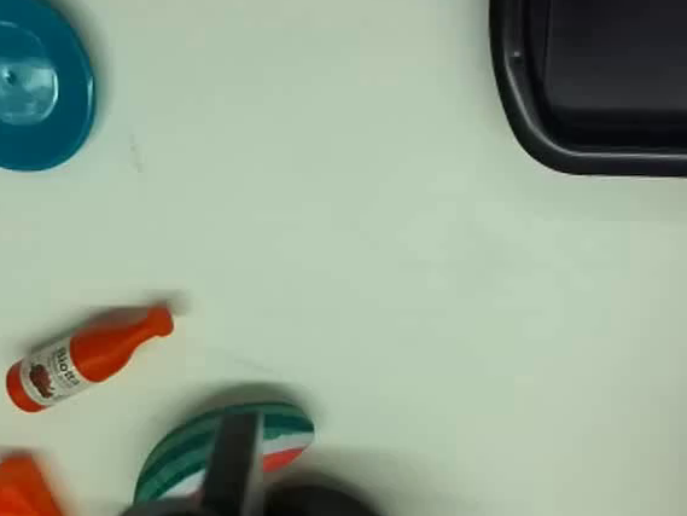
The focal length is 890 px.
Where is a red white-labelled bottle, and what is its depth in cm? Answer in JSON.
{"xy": [87, 355], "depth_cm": 50.5}
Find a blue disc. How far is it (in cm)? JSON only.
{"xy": [1, 63], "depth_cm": 46.4}
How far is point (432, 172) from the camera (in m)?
0.452
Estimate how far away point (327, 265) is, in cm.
48.6
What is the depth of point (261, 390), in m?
0.531
